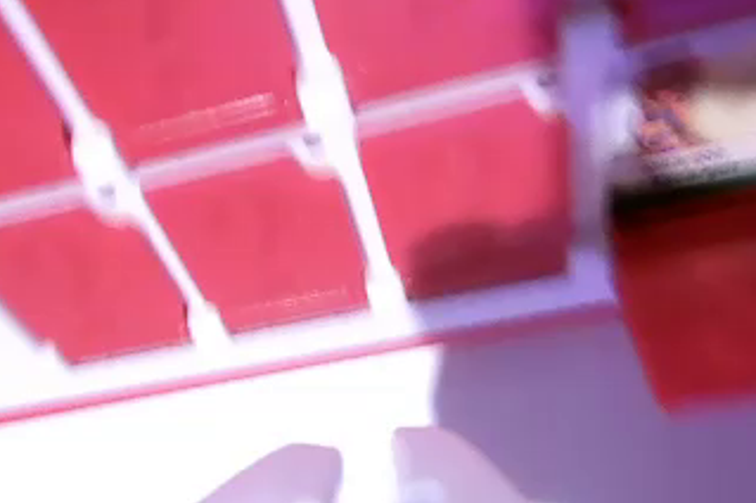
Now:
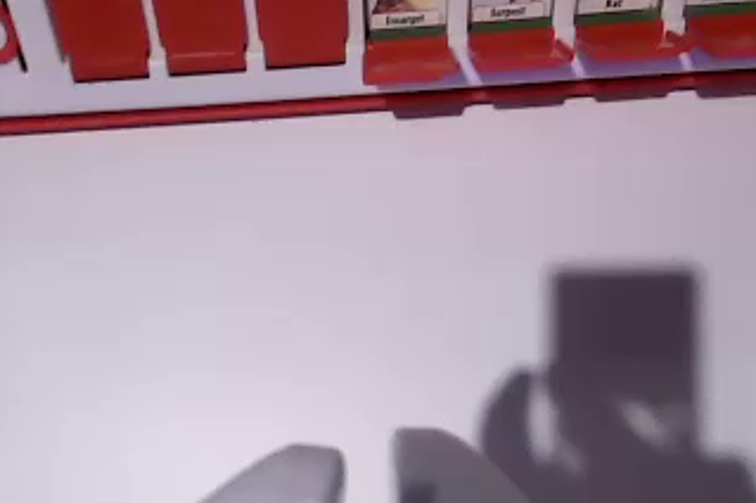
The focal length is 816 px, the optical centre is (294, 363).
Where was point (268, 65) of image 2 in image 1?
[410, 290]
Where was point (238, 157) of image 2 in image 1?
[369, 408]
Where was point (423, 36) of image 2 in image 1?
[722, 188]
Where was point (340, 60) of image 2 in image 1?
[549, 260]
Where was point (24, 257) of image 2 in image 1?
out of view
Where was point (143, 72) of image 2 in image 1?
[182, 337]
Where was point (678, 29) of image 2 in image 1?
out of view
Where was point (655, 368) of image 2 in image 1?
out of view
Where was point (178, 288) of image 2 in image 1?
out of view
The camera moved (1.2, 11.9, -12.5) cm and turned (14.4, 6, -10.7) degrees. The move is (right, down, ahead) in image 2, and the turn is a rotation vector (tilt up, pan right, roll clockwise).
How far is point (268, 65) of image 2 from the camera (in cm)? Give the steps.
Same point in image 1: (410, 290)
Lens distortion: small
Without the rotation = (410, 290) rotated by (-14.4, -6, 10.7) degrees = (317, 510)
Shift in y = 510 - 65 = 445 px
Pixels from centre = 510 - 363 = 147 px
Depth = (focal length * move down - pixels from centre * move ahead) / shift = (816 * 11.9 - 147 * (-12.5)) / 445 = (9710.4 - (-1837.5)) / 445 = 11547.9 / 445 = 26.0 cm
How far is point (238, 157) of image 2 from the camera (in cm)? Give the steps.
Same point in image 1: (369, 408)
Lens distortion: small
Without the rotation = (369, 408) rotated by (-14.4, -6, 10.7) degrees = (255, 625)
Shift in y = 625 - 157 = 468 px
Pixels from centre = 625 - 363 = 262 px
Depth = (focal length * move down - pixels from centre * move ahead) / shift = (816 * 11.9 - 262 * (-12.5)) / 468 = (9710.4 - (-3275)) / 468 = 12985.4 / 468 = 27.7 cm
